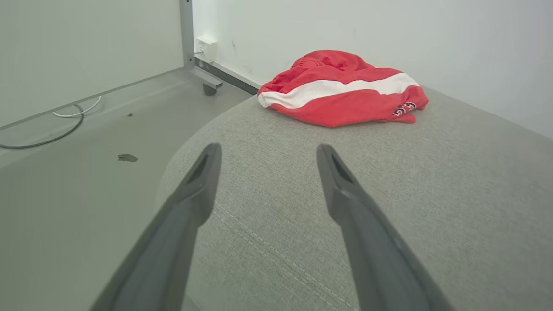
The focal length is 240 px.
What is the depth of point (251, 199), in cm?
23.9
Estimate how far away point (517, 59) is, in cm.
52.2
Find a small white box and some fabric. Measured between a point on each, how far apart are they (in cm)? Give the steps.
Small white box: at (206, 43), depth ~ 98.4 cm
Fabric: at (332, 91), depth ~ 33.6 cm
Offset across the image ~ 47.2 cm
Depth offset = 98.4 - 33.6 = 64.8 cm
Total distance = sqrt(offset across the image**2 + depth offset**2) = sqrt(47.2**2 + 64.8**2) = 80.2 cm
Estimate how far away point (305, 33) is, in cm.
78.6
